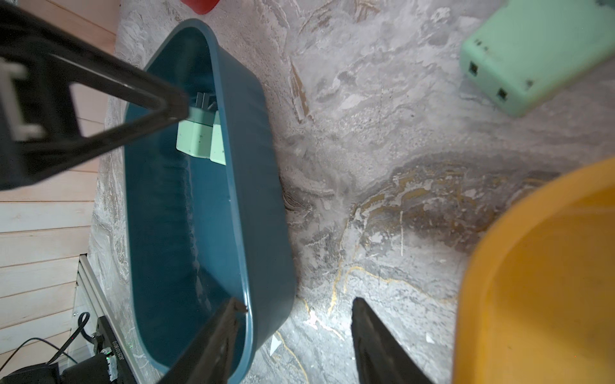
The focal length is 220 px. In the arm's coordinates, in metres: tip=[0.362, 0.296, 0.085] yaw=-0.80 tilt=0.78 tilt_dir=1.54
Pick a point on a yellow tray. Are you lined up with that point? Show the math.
Yellow tray: at (537, 314)
Going straight down, the gripper lands at: (354, 273)
Error right in the picture ≈ 0.088 m
Error up in the picture ≈ -0.002 m
Picture right, in the arm's axes = (cos(yaw), sin(yaw)) = (cos(-0.80), sin(-0.80)) = (0.697, -0.717)
Picture up, in the arm's axes = (-sin(yaw), cos(yaw)) = (0.717, 0.697)
Move = error right × picture right + error up × picture up = 0.088 × (0.697, -0.717) + (-0.002) × (0.717, 0.697) = (0.060, -0.064) m
Goal = tip + move = (0.362, 0.296) + (0.060, -0.064) = (0.422, 0.232) m
Distance to move = √(0.060² + (-0.064)²) = 0.088 m
Lined up (within 0.02 m)? 0.088 ≥ 0.02, so no
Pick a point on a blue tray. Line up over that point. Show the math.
Blue tray: at (210, 248)
Going straight down, the gripper lands at: (354, 273)
Error right in the picture ≈ -0.167 m
Error up in the picture ≈ -0.002 m
Picture right, in the arm's axes = (cos(yaw), sin(yaw)) = (cos(-0.80), sin(-0.80)) = (0.697, -0.717)
Picture up, in the arm's axes = (-sin(yaw), cos(yaw)) = (0.717, 0.697)
Move = error right × picture right + error up × picture up = -0.167 × (0.697, -0.717) + (-0.002) × (0.717, 0.697) = (-0.118, 0.118) m
Goal = tip + move = (0.362, 0.296) + (-0.118, 0.118) = (0.244, 0.414) m
Distance to move = √((-0.118)² + 0.118²) = 0.167 m
Lined up before the move (within 0.02 m)? 0.167 ≥ 0.02, so no
